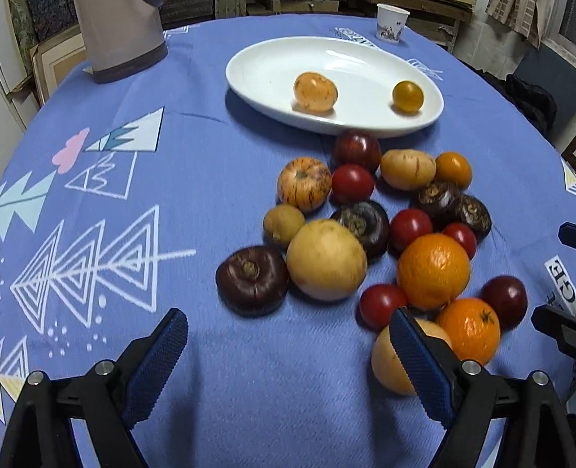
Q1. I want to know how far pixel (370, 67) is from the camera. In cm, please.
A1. About 34.0 centimeters from the camera.

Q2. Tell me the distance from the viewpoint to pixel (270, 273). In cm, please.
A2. I'd estimate 15.5 centimeters.

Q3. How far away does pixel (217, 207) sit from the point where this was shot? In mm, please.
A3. Depth: 206 millimeters.

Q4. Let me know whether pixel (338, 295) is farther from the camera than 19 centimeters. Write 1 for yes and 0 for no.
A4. 0

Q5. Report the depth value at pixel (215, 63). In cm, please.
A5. About 36.3 centimeters from the camera.

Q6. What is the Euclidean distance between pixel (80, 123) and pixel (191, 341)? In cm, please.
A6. Around 36.0 centimeters.

